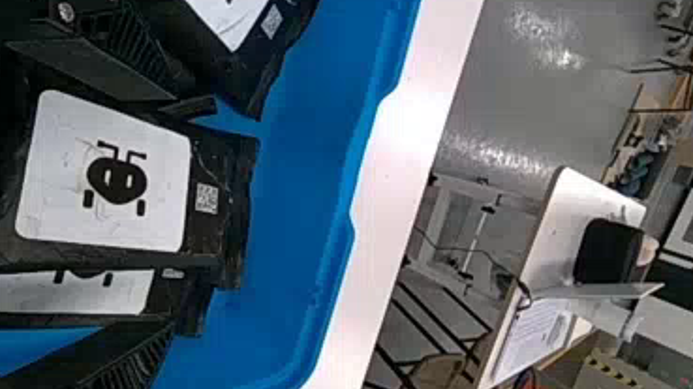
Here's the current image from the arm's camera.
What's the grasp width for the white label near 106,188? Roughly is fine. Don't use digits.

Six centimetres.

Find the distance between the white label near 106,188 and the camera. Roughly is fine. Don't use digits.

Sixteen centimetres.

